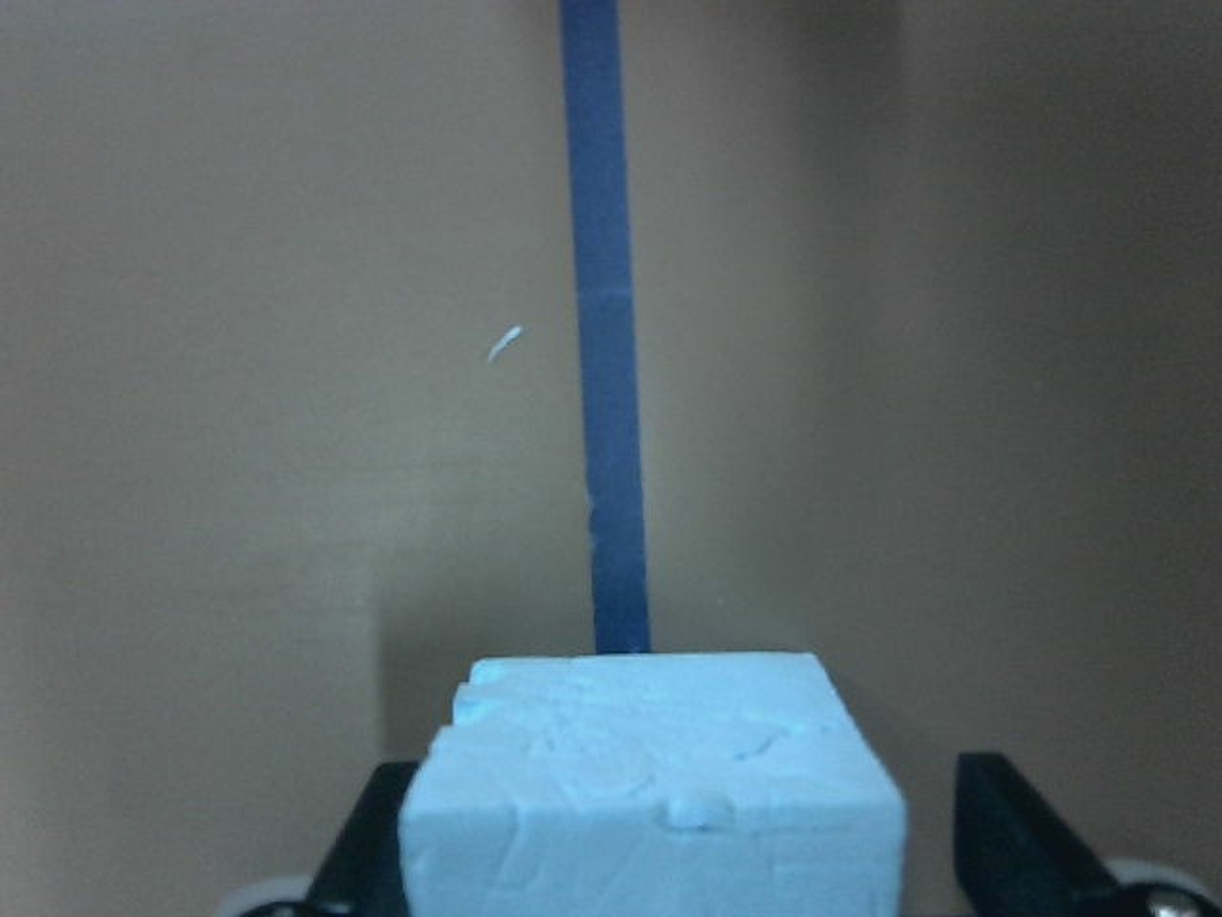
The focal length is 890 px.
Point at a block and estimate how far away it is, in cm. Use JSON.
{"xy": [697, 784], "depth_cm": 10.6}
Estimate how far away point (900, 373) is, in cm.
15.5
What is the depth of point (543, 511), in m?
0.158
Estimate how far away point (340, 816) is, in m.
0.164
